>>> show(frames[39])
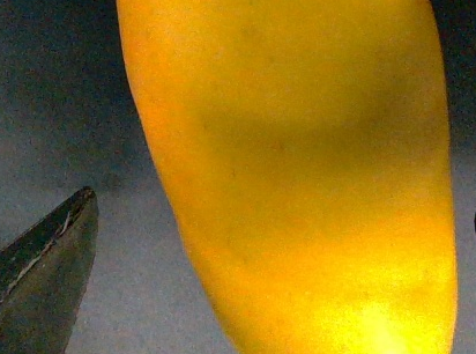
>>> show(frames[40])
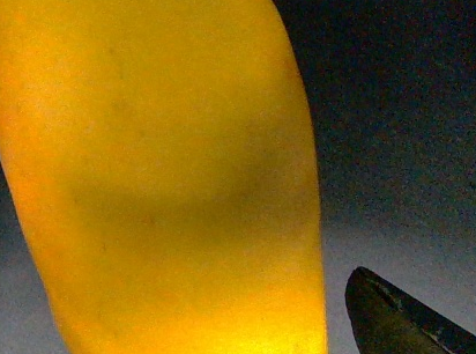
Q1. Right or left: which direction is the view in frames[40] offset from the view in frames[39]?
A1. right

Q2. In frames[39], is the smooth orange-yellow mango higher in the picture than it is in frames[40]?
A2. yes

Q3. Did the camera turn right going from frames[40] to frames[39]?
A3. no

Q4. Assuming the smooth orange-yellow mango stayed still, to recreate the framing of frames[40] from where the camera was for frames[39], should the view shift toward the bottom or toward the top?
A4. toward the top

